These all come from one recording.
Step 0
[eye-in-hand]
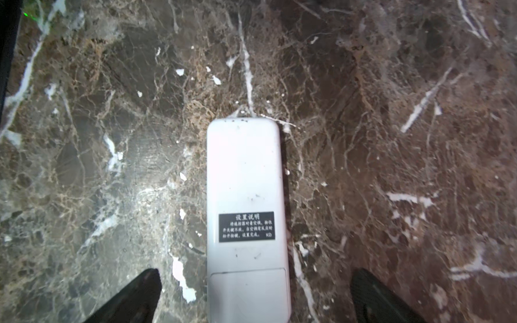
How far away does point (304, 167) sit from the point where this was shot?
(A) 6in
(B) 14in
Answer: (A) 6in
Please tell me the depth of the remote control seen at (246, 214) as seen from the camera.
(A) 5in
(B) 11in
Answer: (A) 5in
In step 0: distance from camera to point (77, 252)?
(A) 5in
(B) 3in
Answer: (A) 5in
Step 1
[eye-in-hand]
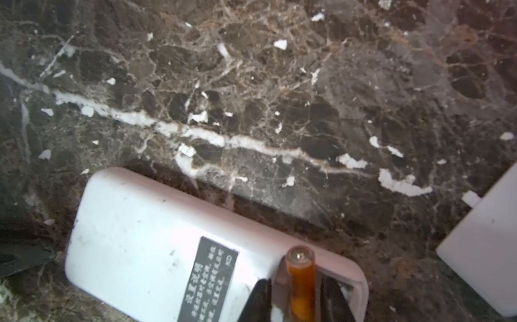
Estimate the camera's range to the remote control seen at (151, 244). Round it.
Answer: 5in
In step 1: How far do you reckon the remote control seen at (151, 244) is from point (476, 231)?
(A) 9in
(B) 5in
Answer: (B) 5in
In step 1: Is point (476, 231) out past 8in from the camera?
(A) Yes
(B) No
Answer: (B) No
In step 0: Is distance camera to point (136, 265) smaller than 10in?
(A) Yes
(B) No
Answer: (A) Yes
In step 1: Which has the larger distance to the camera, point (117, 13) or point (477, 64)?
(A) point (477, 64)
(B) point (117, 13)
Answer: (B) point (117, 13)
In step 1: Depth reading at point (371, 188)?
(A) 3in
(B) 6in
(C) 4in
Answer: (C) 4in
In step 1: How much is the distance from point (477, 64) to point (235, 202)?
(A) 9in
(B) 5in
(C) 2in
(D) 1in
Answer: (B) 5in
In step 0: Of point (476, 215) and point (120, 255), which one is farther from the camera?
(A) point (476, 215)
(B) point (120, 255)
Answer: (A) point (476, 215)
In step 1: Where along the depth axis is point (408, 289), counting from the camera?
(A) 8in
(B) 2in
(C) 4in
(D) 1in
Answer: (C) 4in
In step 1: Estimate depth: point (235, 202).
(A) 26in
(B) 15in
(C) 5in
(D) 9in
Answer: (C) 5in
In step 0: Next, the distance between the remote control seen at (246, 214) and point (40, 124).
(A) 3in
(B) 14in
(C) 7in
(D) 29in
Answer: (C) 7in
